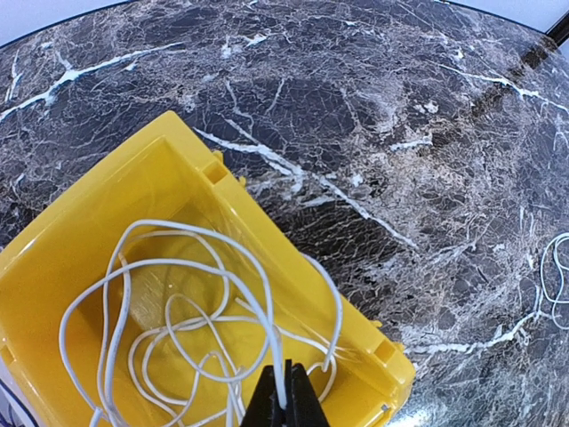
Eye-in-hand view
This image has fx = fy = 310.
**what is distance between point (188, 153) and point (28, 210)
[a] 3.4 cm
[b] 33.4 cm
[c] 7.2 cm
[d] 15.6 cm**
d

**hey which is further back, point (48, 240) or point (28, 210)
[a] point (28, 210)
[b] point (48, 240)**
a

**Taking depth into account, what's the distance between point (461, 310) and point (303, 38)?
[a] 60.5 cm
[b] 38.9 cm
[c] 25.0 cm
[d] 94.1 cm**
c

**How far away from the viewer does point (94, 197) sit?
[a] 30.4 cm
[b] 17.6 cm
[c] 10.2 cm
[d] 5.9 cm**
c

**What distance is point (318, 372) from the camera at?
[a] 16.1 cm
[b] 6.3 cm
[c] 25.8 cm
[d] 10.0 cm**
a

**Estimate the distance from the camera to point (461, 310).
[a] 18.5 cm
[b] 35.9 cm**
a

**Please report the distance between the lens and point (188, 153).
[a] 17.6 cm
[b] 10.7 cm**
b

**Give me the depth of point (303, 38).
[a] 23.0 cm
[b] 3.1 cm
[c] 6.0 cm
[d] 11.8 cm**
a

